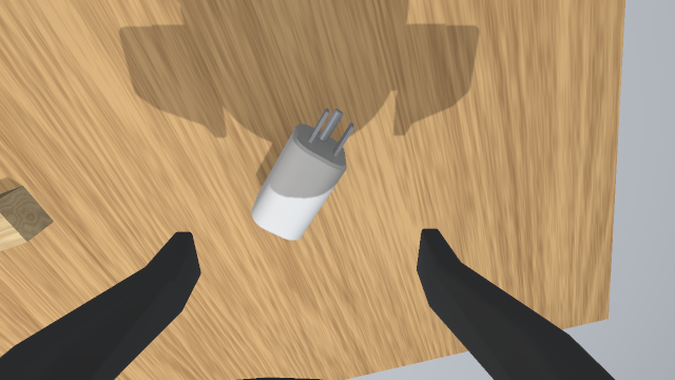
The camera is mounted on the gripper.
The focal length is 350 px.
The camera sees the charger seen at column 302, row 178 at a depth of 15.0 centimetres.
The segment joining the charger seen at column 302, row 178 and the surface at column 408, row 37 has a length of 8.1 centimetres.
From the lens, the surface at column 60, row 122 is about 17.2 centimetres away.
